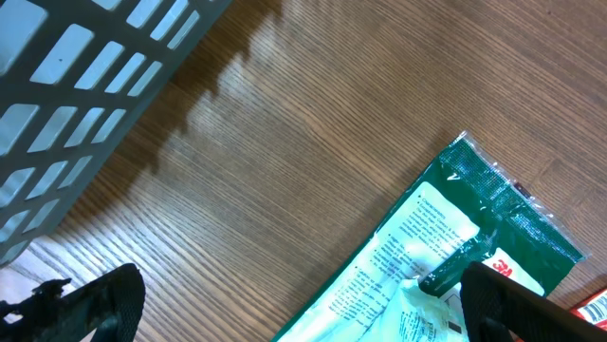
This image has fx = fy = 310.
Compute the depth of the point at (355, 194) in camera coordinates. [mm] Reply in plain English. The distance from the camera to the point at (355, 194) is 238 millimetres.
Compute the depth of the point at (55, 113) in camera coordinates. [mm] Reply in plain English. The distance from the camera to the point at (55, 113) is 135 millimetres.
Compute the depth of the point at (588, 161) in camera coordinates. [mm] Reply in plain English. The distance from the camera to the point at (588, 161) is 230 millimetres.
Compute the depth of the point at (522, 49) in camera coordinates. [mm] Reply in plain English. The distance from the camera to the point at (522, 49) is 226 millimetres.
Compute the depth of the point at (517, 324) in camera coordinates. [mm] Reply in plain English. The distance from the camera to the point at (517, 324) is 70 millimetres.
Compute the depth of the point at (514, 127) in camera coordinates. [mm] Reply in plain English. The distance from the camera to the point at (514, 127) is 230 millimetres.
